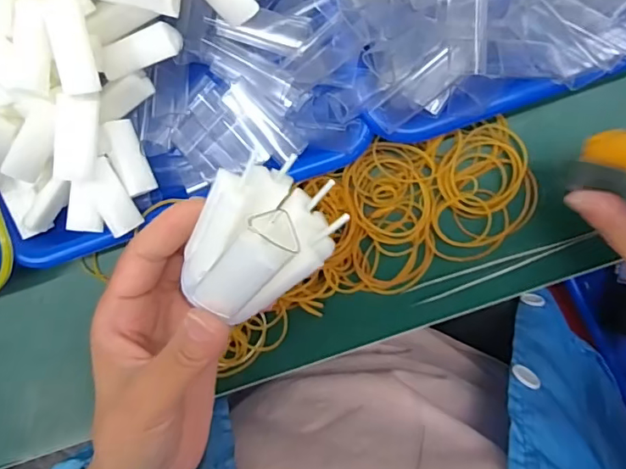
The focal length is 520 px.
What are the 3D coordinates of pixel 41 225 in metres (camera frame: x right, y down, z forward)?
(-0.164, -0.006, 0.306)

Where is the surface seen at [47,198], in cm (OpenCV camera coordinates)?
(-15.9, -2.1, 30.1)

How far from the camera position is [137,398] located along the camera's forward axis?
0.224 metres

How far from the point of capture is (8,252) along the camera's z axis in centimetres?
31.1

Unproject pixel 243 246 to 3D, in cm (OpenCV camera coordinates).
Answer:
(-2.5, 0.4, 18.2)

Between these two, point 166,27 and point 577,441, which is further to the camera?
point 577,441

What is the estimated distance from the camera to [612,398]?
0.424m

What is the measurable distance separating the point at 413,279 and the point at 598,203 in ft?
0.371

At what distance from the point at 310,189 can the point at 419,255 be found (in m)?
0.081

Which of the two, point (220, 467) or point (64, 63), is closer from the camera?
point (64, 63)

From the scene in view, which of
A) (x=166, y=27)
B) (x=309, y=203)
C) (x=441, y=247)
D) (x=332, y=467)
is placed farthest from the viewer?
(x=441, y=247)

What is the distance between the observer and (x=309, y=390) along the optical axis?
1.263 ft

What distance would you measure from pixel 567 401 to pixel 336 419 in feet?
0.540

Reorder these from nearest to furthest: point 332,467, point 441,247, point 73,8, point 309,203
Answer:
point 309,203 → point 73,8 → point 332,467 → point 441,247

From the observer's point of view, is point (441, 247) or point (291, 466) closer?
point (291, 466)

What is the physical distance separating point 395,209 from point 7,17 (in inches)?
9.38

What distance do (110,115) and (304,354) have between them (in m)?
0.190

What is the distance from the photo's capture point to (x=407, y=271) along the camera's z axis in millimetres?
332

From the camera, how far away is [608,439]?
1.232 feet

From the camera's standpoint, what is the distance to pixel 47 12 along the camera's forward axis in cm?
23.7

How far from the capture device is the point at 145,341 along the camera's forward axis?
252 mm

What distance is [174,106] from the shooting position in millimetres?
305

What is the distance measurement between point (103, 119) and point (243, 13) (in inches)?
4.09
